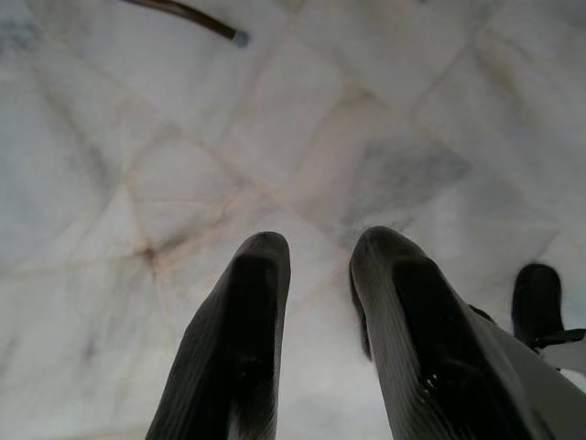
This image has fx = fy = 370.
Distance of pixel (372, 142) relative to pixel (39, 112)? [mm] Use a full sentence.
The distance of pixel (39, 112) from pixel (372, 142) is about 687 mm.
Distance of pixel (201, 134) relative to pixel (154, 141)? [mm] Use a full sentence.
The distance of pixel (154, 141) from pixel (201, 134) is about 95 mm.
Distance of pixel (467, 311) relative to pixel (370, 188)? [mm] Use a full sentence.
The distance of pixel (370, 188) from pixel (467, 311) is about 594 mm.
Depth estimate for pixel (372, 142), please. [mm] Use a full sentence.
Along the camera's viewing axis, pixel (372, 142) is 648 mm out.
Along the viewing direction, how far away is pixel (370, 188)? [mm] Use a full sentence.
Pixel (370, 188) has a depth from the camera of 648 mm.
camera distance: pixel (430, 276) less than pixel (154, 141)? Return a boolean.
true
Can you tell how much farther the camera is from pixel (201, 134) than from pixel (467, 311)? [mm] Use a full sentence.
The extra depth of pixel (201, 134) over pixel (467, 311) is 620 mm.
